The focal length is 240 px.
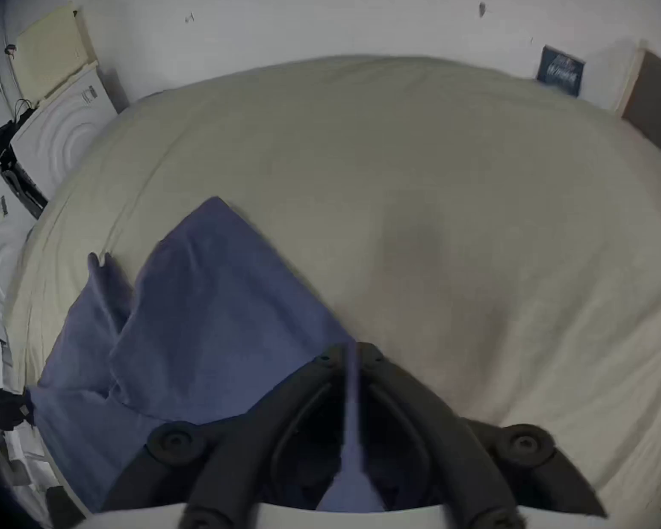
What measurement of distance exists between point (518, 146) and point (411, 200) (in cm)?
19.7

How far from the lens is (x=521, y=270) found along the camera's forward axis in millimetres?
154

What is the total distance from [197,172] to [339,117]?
0.21 m

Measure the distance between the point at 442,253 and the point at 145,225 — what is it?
329 millimetres

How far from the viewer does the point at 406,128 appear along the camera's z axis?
0.869 feet

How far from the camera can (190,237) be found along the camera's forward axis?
0.21 metres

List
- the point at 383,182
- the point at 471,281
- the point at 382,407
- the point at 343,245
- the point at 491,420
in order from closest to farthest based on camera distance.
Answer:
1. the point at 382,407
2. the point at 491,420
3. the point at 471,281
4. the point at 343,245
5. the point at 383,182

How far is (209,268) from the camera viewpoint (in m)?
0.19

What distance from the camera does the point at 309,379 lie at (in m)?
0.08

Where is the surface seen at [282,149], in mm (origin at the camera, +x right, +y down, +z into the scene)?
(-62, -140, 273)

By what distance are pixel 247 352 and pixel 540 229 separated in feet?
0.87

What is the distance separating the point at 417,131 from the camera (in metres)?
0.26

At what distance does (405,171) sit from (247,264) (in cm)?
17.3

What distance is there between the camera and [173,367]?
157 millimetres

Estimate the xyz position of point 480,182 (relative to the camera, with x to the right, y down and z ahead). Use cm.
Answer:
(15.1, -8.1, 20.3)

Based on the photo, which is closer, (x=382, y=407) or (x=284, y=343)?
(x=382, y=407)

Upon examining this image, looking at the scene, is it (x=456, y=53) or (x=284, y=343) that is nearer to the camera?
(x=284, y=343)

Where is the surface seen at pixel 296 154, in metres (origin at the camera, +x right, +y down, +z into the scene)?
(-0.042, -0.127, 0.262)

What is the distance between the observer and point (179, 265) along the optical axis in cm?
19.6

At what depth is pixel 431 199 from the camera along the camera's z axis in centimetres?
20.1

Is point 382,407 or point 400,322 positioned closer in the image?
point 382,407

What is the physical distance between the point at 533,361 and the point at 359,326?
0.422ft

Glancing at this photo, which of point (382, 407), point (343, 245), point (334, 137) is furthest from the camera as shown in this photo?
point (334, 137)
